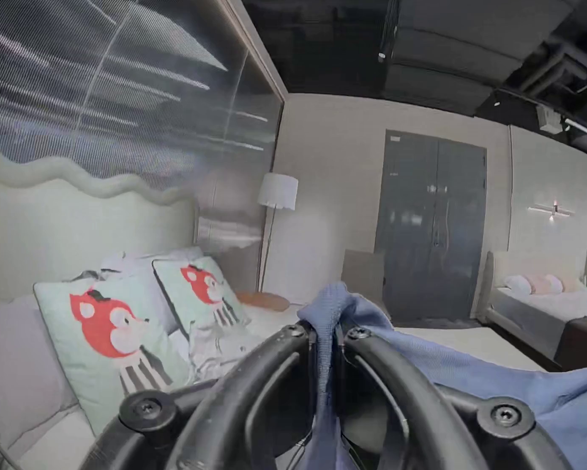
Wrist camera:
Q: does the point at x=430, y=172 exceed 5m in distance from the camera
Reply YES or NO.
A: NO
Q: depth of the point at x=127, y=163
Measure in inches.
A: 37.7in
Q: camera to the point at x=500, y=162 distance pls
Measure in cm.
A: 229.0cm
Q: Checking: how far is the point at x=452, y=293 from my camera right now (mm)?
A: 2541mm
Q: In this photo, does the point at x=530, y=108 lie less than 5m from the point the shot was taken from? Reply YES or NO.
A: YES
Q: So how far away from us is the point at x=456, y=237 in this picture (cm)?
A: 250.7cm
